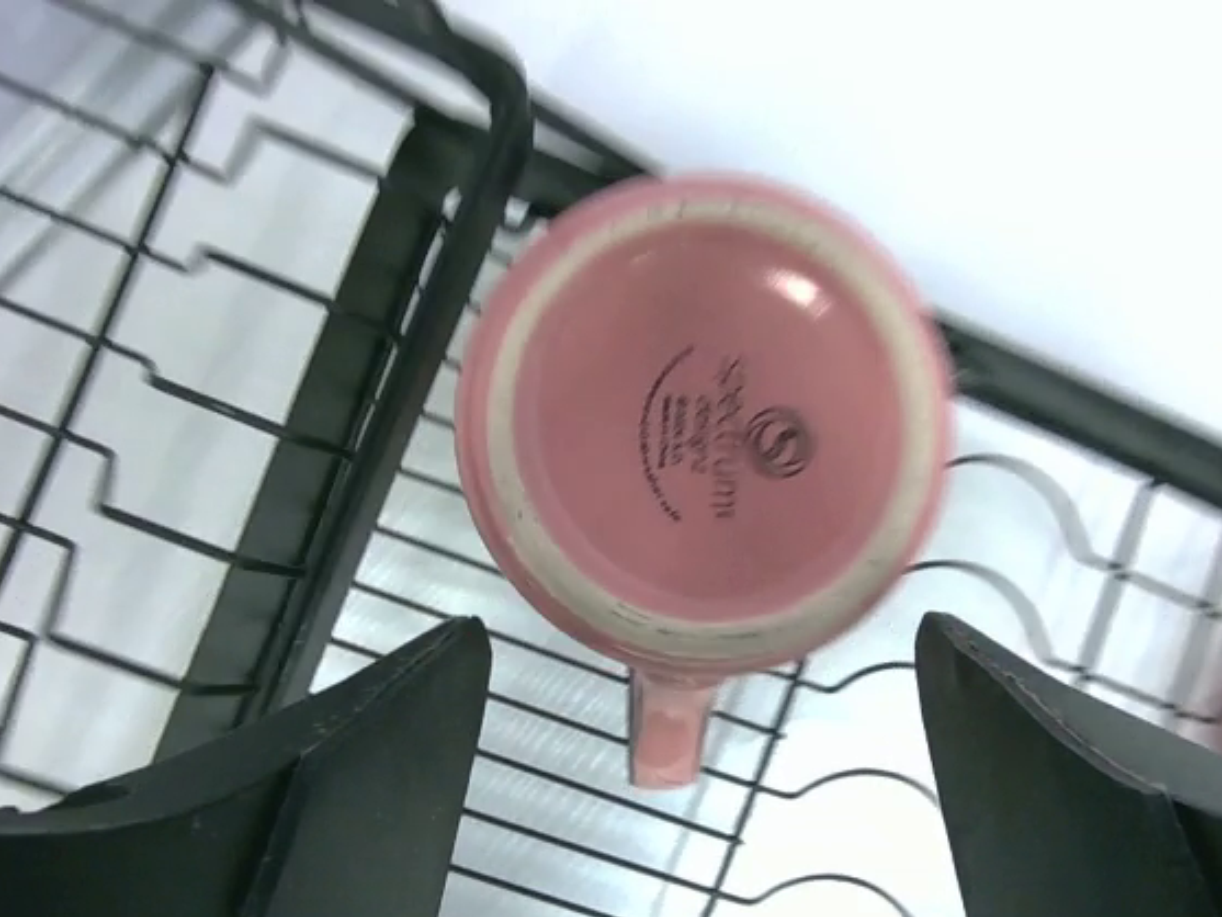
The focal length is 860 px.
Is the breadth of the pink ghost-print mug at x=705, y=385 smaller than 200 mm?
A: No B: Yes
B
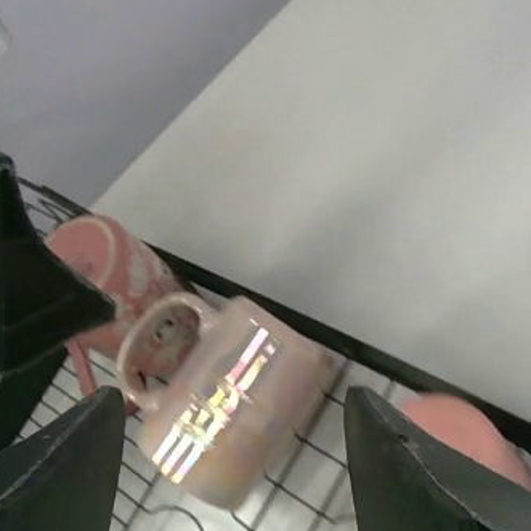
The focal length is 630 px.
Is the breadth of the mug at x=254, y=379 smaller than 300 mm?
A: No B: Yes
B
